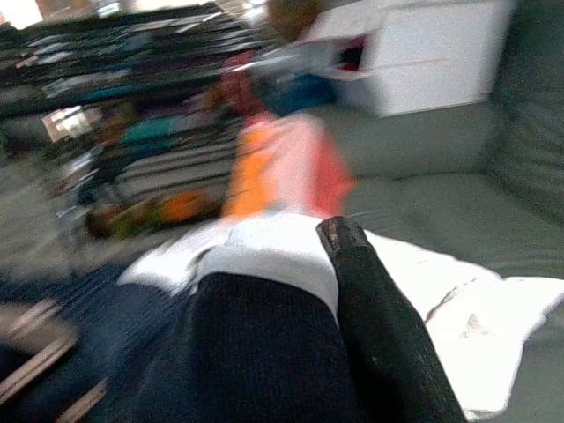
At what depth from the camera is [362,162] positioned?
856mm

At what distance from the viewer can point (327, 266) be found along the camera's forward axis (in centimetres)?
6.9

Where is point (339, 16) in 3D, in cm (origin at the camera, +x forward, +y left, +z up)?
(97.2, -15.9, 52.6)

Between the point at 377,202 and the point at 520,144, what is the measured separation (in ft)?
1.245

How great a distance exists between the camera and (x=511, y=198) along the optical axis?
0.828 m

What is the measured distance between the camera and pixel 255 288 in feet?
0.202

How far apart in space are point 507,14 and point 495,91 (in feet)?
0.599

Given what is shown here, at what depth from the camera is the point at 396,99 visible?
0.890m

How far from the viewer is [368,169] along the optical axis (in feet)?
2.828

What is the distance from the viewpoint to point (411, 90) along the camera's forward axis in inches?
35.01

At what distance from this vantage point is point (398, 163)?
2.859 feet

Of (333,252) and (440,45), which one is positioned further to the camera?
(440,45)

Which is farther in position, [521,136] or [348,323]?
[521,136]

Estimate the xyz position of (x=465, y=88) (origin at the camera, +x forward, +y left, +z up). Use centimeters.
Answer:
(92.6, -48.3, 31.1)

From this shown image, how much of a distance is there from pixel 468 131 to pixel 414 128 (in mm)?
143

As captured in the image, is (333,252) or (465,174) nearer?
(333,252)

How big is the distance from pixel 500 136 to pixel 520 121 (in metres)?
0.059

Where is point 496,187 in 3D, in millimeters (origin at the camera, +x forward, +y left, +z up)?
(868, -529, 49)

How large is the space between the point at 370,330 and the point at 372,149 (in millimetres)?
840

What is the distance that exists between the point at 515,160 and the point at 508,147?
50mm

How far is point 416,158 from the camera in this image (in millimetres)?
877
